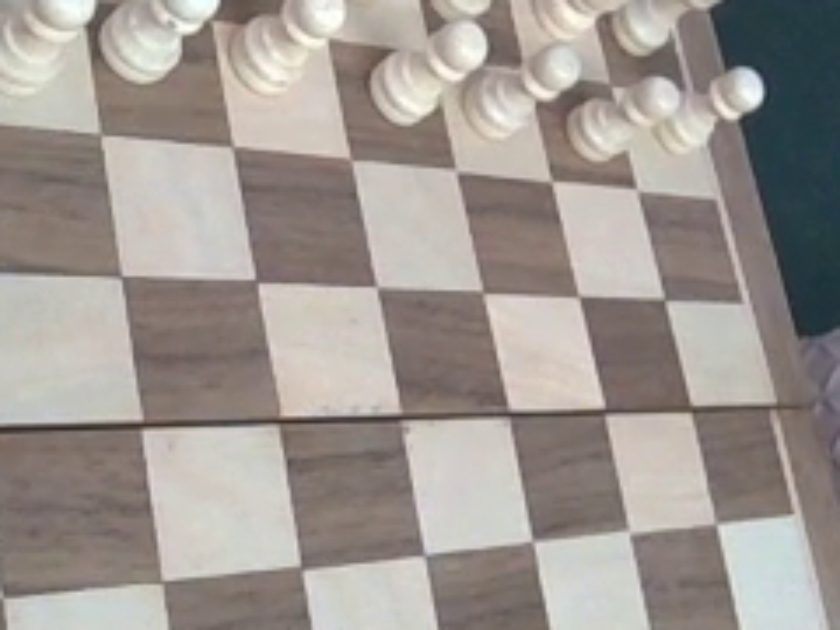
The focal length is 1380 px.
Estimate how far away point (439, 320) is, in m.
0.30
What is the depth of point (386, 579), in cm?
27.3
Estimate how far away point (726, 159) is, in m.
0.38
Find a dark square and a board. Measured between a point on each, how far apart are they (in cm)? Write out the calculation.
Dark square: at (71, 488), depth ≈ 24.2 cm
Board: at (257, 519), depth ≈ 26.0 cm
Difference in the image plane ≈ 3.4 cm
Depth difference = 26.0 - 24.2 = 1.8 cm
Total distance = √(difference in the image plane² + depth difference²) = √(3.4² + 1.8²) = 3.8 cm
